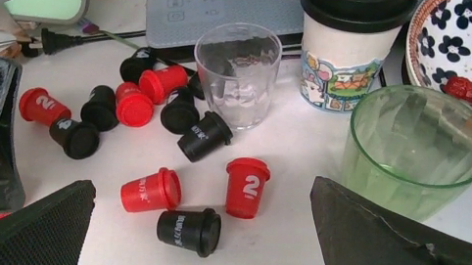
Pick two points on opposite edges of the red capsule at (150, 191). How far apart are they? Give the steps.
Real size ≈ 2.7 cm
Endpoints: (149, 176), (152, 210)
Size in pixels = sqrt((152 - 149)^2 + (210 - 176)^2) = 34 px
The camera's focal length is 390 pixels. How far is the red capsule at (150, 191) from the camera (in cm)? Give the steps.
Distance from the camera = focal length * real size / size in pixels = 390 * 2.7 / 34 = 31.0 cm
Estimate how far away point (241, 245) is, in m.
0.30
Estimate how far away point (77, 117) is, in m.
0.40
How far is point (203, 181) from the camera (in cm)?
33.7
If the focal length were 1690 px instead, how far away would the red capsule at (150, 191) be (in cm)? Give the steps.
Distance from the camera = focal length * real size / size in pixels = 1690 * 2.7 / 34 = 134.2 cm
